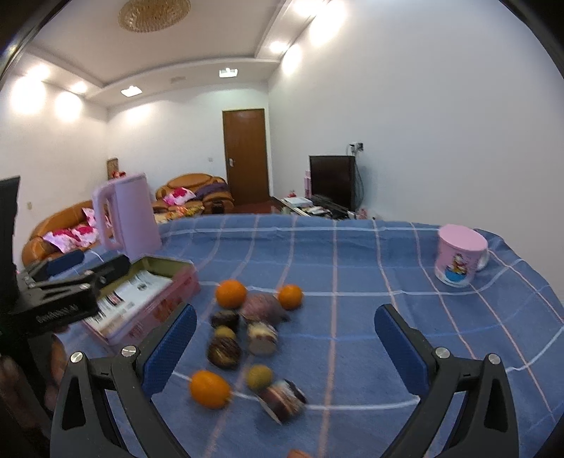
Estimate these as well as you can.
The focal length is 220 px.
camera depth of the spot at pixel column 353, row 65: 1.290 m
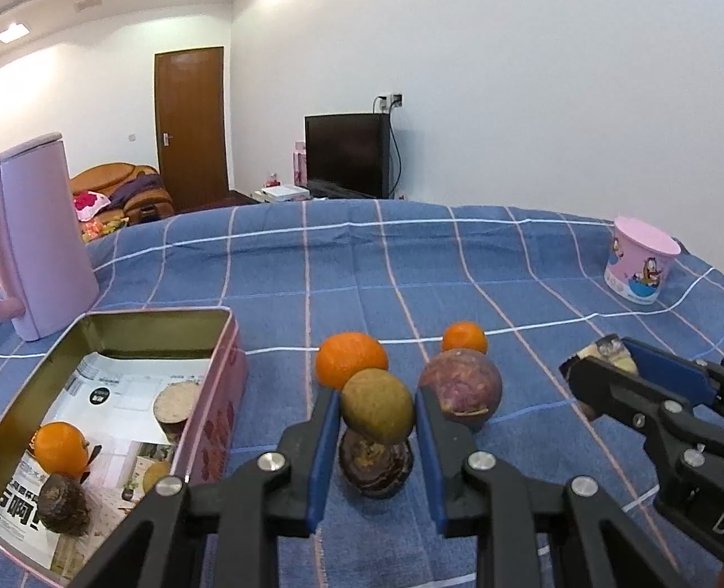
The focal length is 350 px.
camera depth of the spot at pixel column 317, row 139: 1.911 m
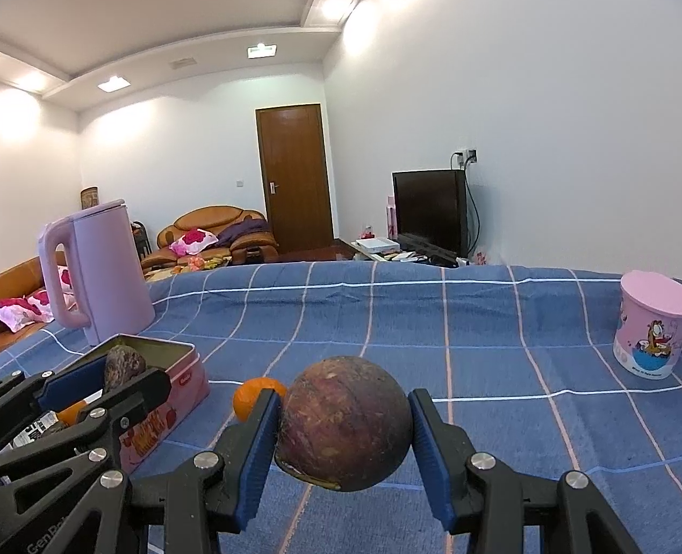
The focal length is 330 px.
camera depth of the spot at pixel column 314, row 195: 4.420 m
